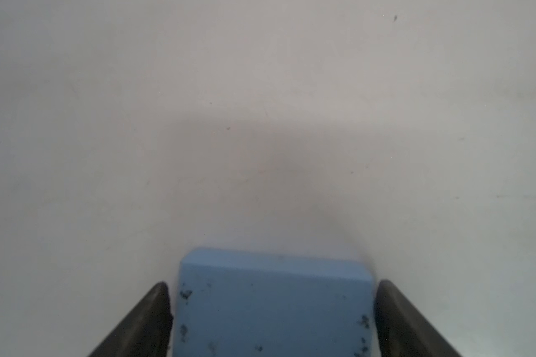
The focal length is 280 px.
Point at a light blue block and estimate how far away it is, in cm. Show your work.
Pixel: (270, 311)
Edge pixels: (177, 304), (373, 322)
Size in the image = sqrt((373 - 177)^2 + (322 - 304)^2) = 197 px
Actual size ≈ 6.1 cm
Distance = focal length * actual size / size in the image = 280 * 6.1 / 197 = 8.7 cm
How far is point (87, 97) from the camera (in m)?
0.108
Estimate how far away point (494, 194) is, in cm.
9.8
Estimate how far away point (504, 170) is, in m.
0.098
